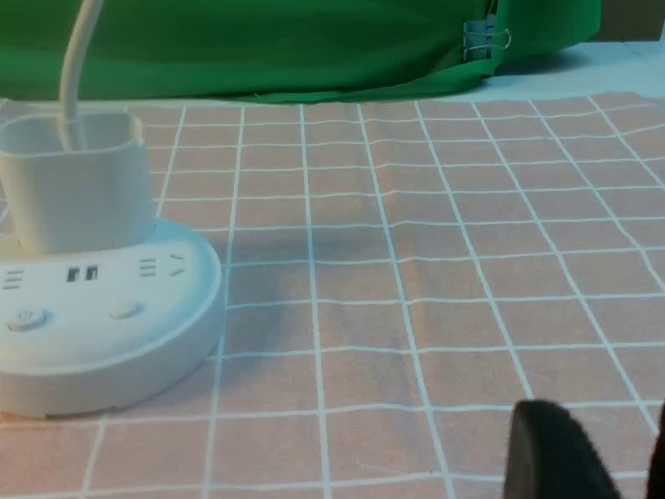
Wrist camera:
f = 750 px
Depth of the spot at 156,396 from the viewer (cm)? ~34.0 centimetres
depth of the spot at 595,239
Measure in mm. ~456 millimetres
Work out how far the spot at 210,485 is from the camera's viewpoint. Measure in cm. ~30.0 centimetres
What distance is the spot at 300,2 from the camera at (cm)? ~60.1 centimetres
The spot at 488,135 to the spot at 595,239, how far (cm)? ~15.0 centimetres
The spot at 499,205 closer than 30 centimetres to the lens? no
